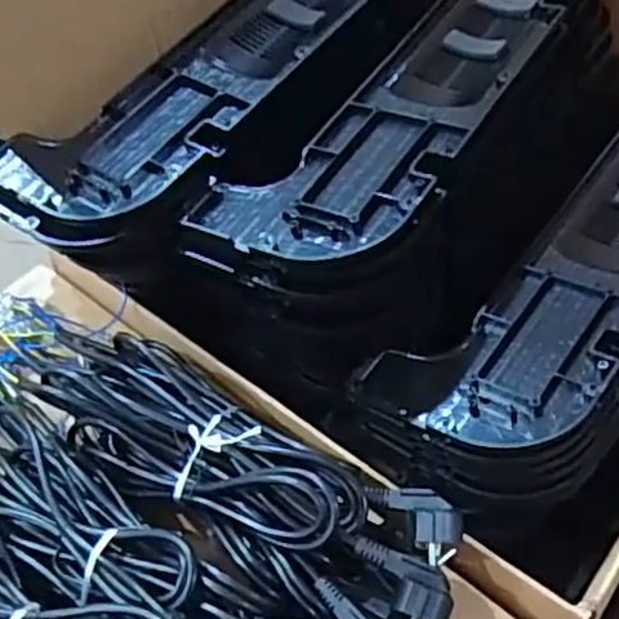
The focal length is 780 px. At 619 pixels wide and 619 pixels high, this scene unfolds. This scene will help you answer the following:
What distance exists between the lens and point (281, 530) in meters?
0.506

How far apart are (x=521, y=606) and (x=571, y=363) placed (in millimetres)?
180

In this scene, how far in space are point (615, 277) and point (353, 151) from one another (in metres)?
0.227

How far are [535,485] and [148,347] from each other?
0.311 m

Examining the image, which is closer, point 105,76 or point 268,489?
point 268,489

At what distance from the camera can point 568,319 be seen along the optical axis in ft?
1.970

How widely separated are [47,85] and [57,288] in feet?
0.571

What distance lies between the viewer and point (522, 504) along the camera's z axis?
0.598 metres

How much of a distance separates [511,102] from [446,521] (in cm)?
34.8

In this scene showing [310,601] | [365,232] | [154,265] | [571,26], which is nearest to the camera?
[310,601]

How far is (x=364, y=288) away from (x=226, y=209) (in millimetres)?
123

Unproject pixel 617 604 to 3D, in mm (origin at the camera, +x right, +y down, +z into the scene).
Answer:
(254, 242, 622)

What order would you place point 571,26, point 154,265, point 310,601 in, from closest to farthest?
point 310,601, point 154,265, point 571,26

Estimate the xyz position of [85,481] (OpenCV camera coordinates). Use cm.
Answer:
(-16.0, 12.3, 54.6)

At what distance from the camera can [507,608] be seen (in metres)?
0.531

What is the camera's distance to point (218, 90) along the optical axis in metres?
0.655

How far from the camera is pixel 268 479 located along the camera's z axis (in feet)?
1.701

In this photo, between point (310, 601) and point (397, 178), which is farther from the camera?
point (397, 178)

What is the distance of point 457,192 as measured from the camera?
2.022 ft

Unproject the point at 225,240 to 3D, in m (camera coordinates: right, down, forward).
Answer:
(-0.062, -0.050, 0.583)

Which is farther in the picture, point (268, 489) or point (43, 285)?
point (43, 285)

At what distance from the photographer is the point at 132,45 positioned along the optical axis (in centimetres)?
73.0

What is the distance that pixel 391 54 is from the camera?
72.1 cm
